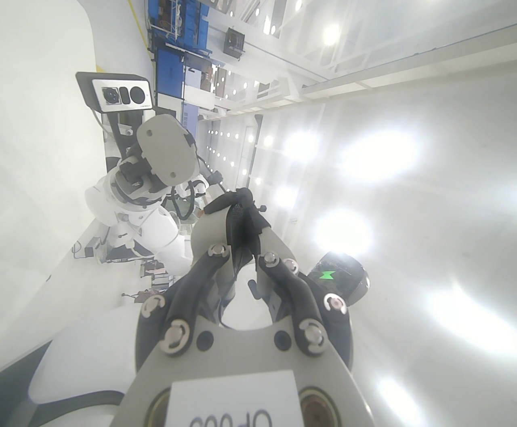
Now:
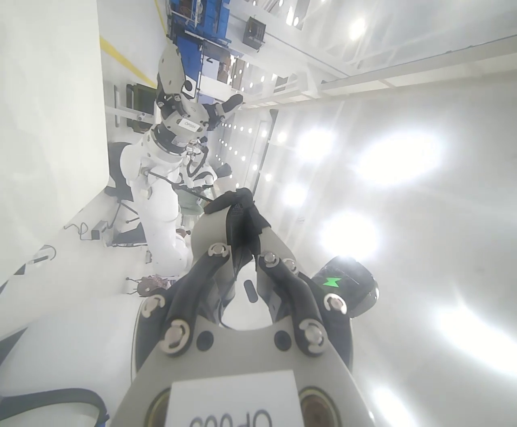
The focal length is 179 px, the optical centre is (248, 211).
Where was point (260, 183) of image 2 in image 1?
[251, 187]
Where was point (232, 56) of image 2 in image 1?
[213, 65]
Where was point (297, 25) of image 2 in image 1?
[274, 34]
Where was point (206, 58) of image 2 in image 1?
[188, 68]
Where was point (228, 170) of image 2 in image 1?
[219, 177]
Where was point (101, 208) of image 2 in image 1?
[93, 225]
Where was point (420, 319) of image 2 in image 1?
[414, 306]
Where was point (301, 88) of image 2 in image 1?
[283, 93]
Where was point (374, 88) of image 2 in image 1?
[352, 90]
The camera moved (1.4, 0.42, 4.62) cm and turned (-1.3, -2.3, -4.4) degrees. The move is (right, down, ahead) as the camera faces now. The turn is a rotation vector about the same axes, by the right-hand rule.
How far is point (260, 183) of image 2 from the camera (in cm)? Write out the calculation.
Same point in image 1: (251, 187)
Lens distortion: small
Corrected for the turn = (251, 187) rotated by (1.3, 2.3, 4.4) degrees = (260, 183)
Shift in x = 260 − 260 = 0 px, too small to triangulate
Estimated depth ≈ 674.9 cm
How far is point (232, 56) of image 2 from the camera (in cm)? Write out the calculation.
Same point in image 1: (213, 65)
Lens distortion: small
Corrected for the turn = (213, 65) rotated by (1.3, 2.3, 4.4) degrees = (231, 57)
Shift in x = 231 − 232 = -1 px, too small to triangulate
Estimated depth ≈ 534.7 cm
